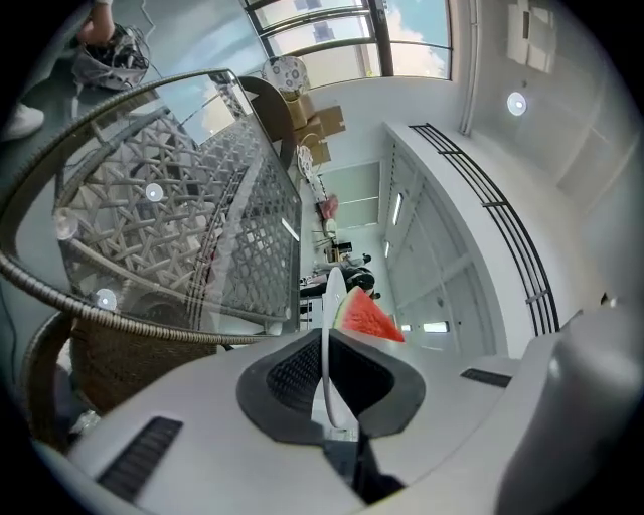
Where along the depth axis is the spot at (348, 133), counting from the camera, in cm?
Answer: 304.1 centimetres
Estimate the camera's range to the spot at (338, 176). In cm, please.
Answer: 415.9 centimetres
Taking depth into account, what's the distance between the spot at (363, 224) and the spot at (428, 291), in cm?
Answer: 394.7 centimetres
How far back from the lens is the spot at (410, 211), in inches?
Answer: 129.4 inches
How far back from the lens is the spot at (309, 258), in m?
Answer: 3.388 metres
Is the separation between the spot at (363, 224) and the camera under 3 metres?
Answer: Nope
